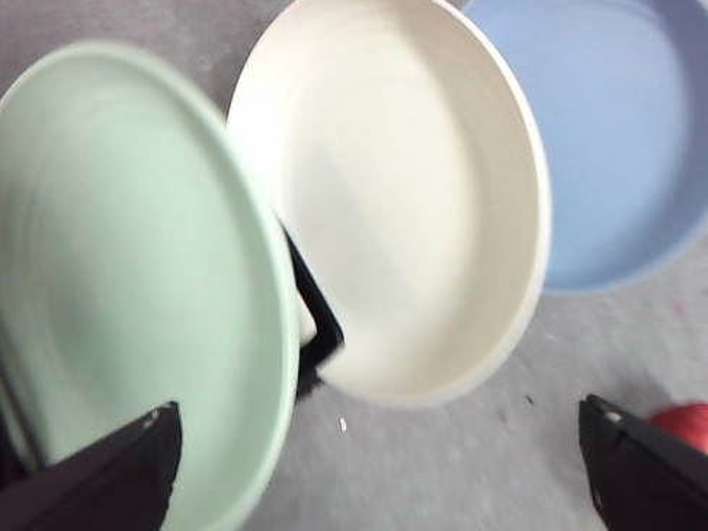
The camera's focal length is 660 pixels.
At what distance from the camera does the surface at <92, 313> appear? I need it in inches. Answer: The camera is 12.7 in from the surface at <92, 313>.
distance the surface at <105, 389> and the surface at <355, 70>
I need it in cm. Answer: The distance is about 20.1 cm.
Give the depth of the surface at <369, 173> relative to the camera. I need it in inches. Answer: Somewhere near 14.0 in.
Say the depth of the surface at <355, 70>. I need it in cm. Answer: That's 34.5 cm.
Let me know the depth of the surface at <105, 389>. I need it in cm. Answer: 32.2 cm from the camera.
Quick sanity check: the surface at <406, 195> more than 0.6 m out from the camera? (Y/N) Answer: N
